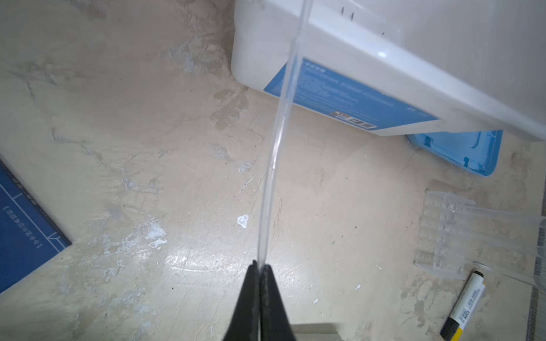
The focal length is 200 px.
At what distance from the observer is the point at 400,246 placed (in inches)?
14.65

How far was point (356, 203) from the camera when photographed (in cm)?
33.8

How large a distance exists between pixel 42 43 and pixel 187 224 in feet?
0.811

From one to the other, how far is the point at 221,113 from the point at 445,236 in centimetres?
47.0

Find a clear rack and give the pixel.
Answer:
(441, 232)

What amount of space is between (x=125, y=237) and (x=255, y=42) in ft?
0.808

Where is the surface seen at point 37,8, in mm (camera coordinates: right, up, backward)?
(-257, 166, -192)

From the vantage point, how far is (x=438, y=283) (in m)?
0.406

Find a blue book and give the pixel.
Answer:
[18,226]

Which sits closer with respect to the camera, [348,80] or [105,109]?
[348,80]

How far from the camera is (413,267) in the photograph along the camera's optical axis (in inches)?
15.11

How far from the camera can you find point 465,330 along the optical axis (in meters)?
0.431

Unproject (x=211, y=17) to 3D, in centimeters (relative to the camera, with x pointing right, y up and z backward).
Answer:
(-8.4, 19.2, -25.3)

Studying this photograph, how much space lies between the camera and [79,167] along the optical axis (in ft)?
0.685

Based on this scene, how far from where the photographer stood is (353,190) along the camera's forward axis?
336 mm

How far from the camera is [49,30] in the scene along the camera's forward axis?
0.196 meters

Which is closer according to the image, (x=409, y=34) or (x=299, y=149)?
(x=299, y=149)

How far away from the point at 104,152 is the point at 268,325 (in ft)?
0.840

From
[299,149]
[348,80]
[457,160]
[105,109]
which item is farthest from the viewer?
[457,160]
